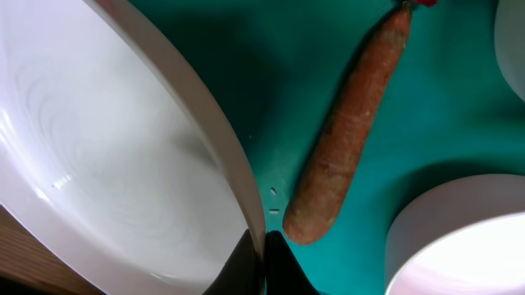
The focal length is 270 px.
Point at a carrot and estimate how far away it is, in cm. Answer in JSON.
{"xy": [314, 207], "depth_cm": 13.9}
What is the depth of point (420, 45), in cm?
12.3
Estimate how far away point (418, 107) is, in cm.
13.4
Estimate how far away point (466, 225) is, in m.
0.107
